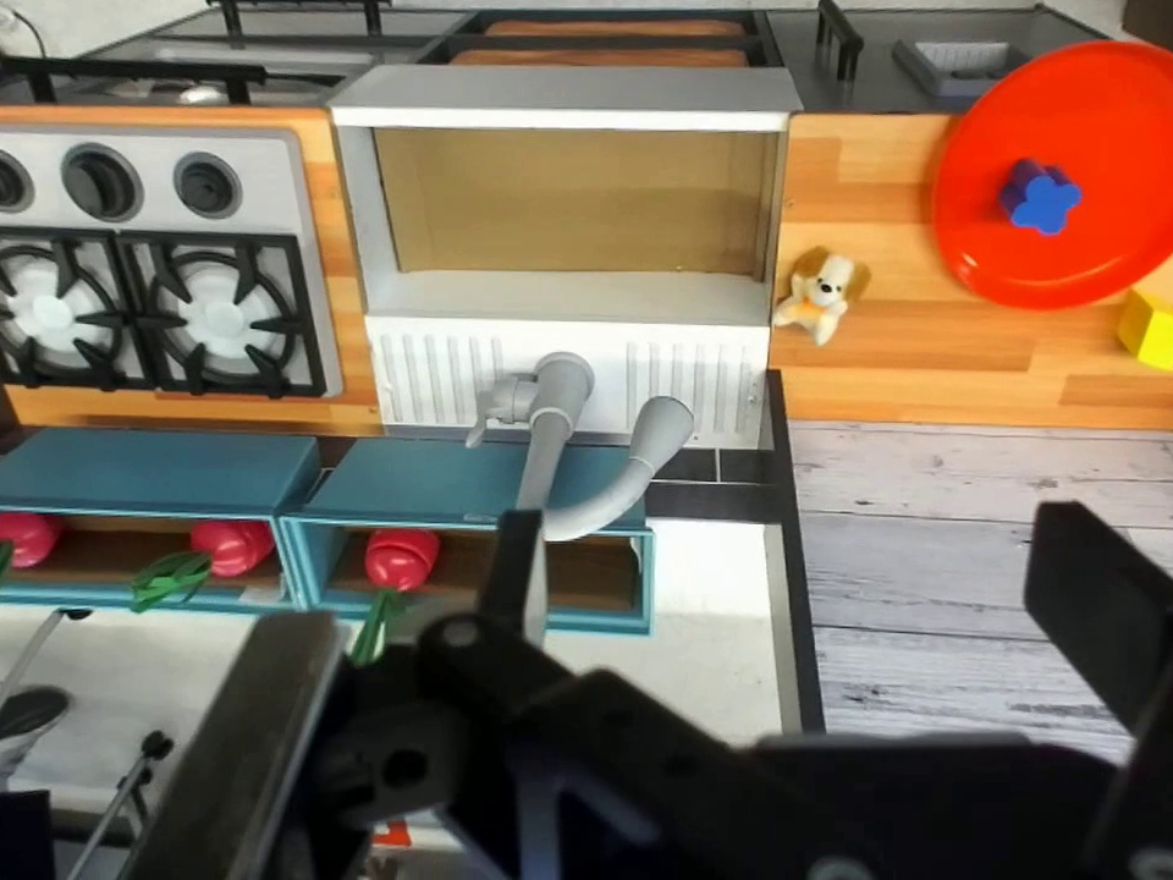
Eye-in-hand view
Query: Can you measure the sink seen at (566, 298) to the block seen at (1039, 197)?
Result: 36.5 centimeters
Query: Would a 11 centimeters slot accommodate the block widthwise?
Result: Yes
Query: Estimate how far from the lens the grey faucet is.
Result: 61.9 centimeters
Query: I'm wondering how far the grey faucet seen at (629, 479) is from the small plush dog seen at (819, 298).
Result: 20.1 centimeters
